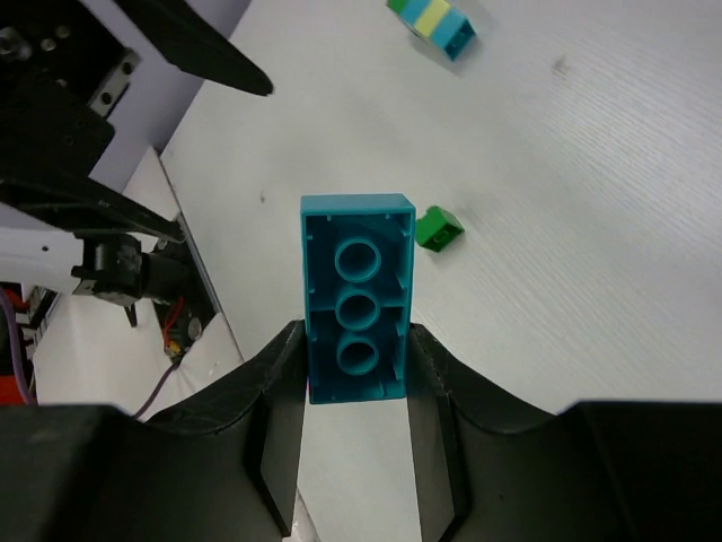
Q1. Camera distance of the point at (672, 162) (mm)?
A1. 289 millimeters

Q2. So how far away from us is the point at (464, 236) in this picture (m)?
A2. 0.375 meters

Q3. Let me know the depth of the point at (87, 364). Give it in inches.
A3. 31.8 inches

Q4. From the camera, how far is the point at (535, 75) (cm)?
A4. 35.7 centimeters

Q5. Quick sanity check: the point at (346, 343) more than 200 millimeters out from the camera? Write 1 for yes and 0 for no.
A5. 0

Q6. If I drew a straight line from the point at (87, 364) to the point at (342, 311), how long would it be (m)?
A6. 0.849 meters

